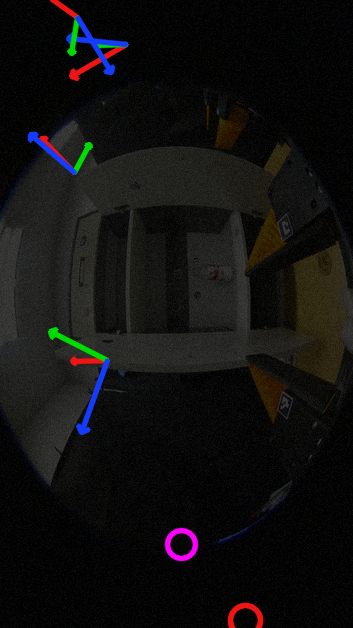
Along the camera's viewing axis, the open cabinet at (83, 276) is 458 mm out.
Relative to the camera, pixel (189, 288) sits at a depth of 736 mm.
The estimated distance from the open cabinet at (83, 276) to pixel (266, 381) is 613 mm.
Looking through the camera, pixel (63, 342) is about 1327 mm away.
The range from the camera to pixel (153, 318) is 730 mm.
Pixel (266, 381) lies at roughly 104 mm from the camera.
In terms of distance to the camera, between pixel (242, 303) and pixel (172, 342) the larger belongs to pixel (242, 303).
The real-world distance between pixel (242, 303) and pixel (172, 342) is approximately 336 mm.
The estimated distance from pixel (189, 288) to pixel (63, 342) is 1749 mm.
